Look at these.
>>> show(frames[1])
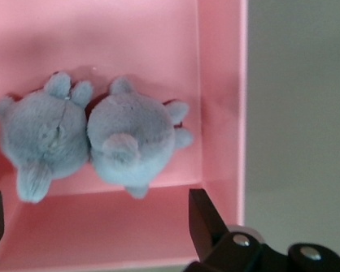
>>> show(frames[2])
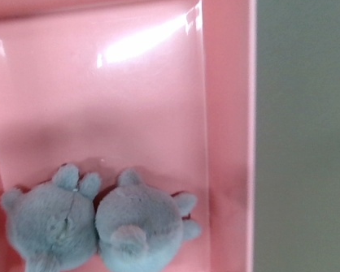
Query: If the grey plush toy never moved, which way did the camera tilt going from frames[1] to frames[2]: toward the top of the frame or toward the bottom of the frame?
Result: toward the top of the frame
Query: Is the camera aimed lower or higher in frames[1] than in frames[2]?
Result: lower
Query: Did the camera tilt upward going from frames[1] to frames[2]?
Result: yes
